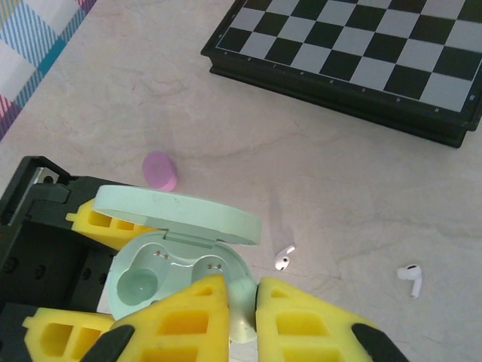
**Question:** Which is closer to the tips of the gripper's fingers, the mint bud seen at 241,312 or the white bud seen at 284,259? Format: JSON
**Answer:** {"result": "mint bud"}

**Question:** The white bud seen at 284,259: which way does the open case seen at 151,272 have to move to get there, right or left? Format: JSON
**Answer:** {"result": "right"}

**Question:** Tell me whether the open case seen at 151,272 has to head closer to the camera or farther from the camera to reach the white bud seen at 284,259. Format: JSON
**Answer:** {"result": "farther"}

